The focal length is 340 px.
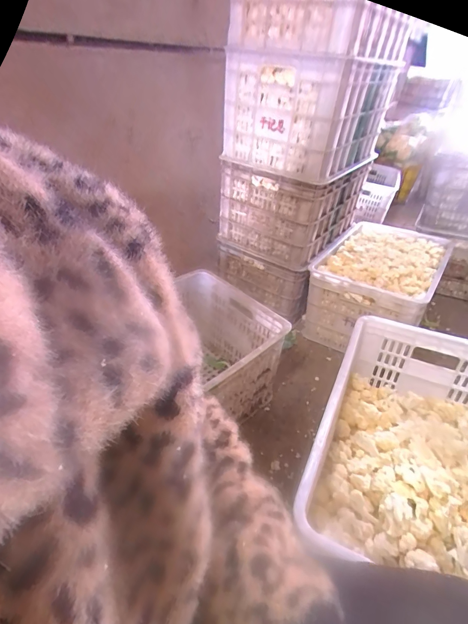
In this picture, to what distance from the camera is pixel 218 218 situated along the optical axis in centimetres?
122.5

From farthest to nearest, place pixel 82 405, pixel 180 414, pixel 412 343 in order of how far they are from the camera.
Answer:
pixel 412 343 → pixel 180 414 → pixel 82 405

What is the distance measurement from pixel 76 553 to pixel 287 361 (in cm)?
109.0

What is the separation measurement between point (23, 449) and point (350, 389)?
2.825 ft

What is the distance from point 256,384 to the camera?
2.840ft

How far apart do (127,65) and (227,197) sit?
0.452 m

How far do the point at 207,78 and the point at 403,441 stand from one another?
114.5cm

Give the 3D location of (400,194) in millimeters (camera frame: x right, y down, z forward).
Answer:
(1155, -815, 2341)

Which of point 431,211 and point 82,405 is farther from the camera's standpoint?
point 431,211

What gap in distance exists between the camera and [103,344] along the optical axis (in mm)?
122

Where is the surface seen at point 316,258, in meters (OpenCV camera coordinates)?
(0.283, -0.184, 1.150)

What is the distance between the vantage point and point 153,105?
98.4 centimetres

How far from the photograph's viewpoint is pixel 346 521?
578mm

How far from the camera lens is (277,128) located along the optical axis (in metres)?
0.943

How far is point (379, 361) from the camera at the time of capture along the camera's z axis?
843 millimetres

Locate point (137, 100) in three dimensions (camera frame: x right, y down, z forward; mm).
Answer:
(-263, -574, 916)

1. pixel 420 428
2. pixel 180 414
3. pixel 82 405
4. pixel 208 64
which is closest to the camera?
pixel 82 405

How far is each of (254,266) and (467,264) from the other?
33.82 inches

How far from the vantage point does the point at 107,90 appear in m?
0.830

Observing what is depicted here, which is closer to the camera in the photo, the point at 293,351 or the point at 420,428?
the point at 420,428

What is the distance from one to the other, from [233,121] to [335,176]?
351 millimetres

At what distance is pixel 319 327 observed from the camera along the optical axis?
1191 mm

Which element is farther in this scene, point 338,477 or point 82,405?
point 338,477
